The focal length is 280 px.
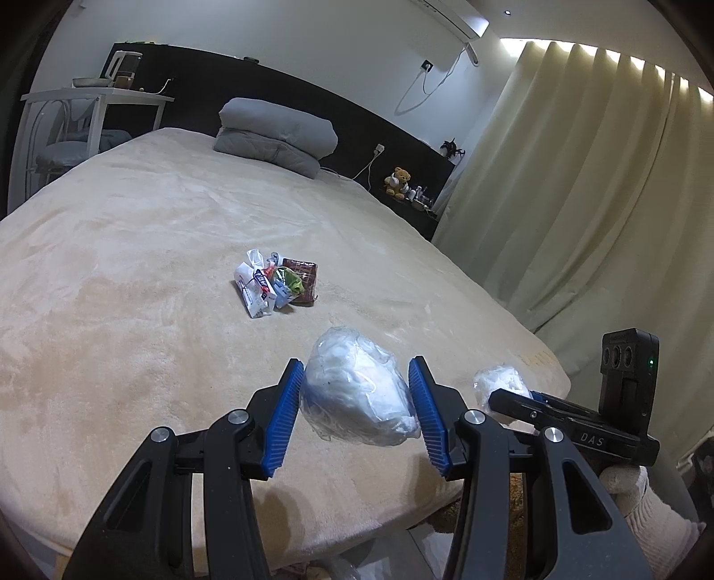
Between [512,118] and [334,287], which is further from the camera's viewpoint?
[512,118]

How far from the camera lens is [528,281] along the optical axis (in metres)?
1.302

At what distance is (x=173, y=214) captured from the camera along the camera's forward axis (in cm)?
40.6

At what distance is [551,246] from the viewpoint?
1226 mm

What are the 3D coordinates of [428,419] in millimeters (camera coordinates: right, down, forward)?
(23, 40, 84)

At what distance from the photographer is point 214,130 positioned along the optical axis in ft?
4.581

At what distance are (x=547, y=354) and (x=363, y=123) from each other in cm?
192.2

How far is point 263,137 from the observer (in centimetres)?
121.6

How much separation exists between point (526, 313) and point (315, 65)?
6.818 feet

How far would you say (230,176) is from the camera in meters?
0.777

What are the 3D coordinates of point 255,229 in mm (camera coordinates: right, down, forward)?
(-200, -133, 501)

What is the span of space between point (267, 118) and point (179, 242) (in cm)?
120.0

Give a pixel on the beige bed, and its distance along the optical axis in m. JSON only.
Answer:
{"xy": [134, 268], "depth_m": 0.256}

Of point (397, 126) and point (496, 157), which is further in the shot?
point (397, 126)

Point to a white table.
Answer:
(97, 120)

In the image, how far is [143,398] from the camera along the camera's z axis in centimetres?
16.0

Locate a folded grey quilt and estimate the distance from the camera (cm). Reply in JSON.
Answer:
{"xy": [277, 134], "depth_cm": 123.2}

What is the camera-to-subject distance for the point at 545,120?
4.259 feet

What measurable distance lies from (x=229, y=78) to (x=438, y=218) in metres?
1.992

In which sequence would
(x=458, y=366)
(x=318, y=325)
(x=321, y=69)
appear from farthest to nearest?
(x=321, y=69)
(x=458, y=366)
(x=318, y=325)
